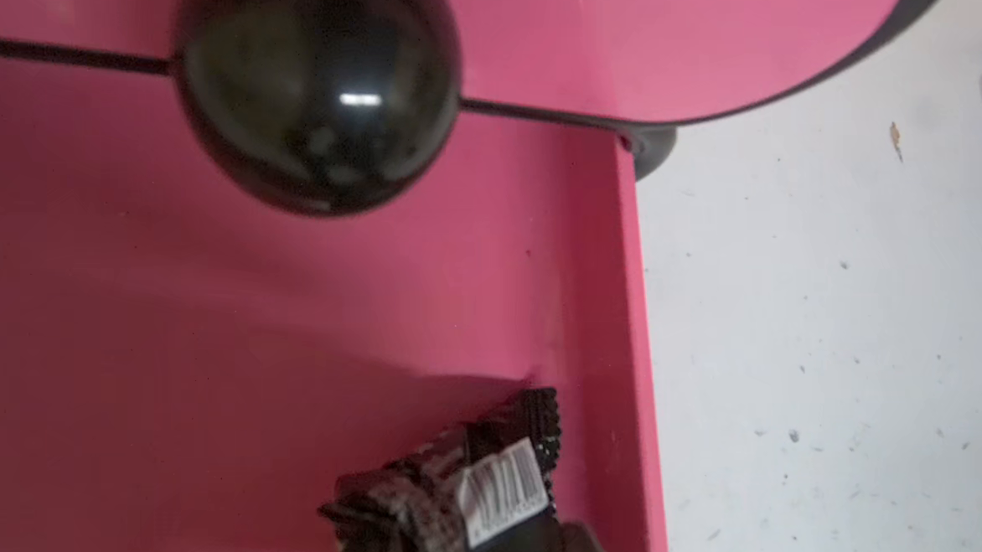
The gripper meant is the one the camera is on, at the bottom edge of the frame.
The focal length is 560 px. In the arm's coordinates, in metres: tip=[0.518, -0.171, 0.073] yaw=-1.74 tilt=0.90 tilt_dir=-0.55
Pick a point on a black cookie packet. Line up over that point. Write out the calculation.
Black cookie packet: pixel (498, 488)
Where the gripper would land: (457, 543)
Error right in the picture ≈ 0.012 m
Error up in the picture ≈ 0.008 m
Picture right, in the arm's axes = (cos(yaw), sin(yaw)) = (cos(-1.74), sin(-1.74)) = (-0.168, -0.986)
Picture up, in the arm's axes = (-sin(yaw), cos(yaw)) = (0.986, -0.168)
Move = error right × picture right + error up × picture up = 0.012 × (-0.168, -0.986) + 0.008 × (0.986, -0.168) = (0.006, -0.013) m
Target = tip + move = (0.518, -0.171) + (0.006, -0.013) = (0.524, -0.184) m
Length of the move = √(0.006² + (-0.013)²) = 0.014 m
Lined up already (within 0.02 m)? 0.014 < 0.02, so yes
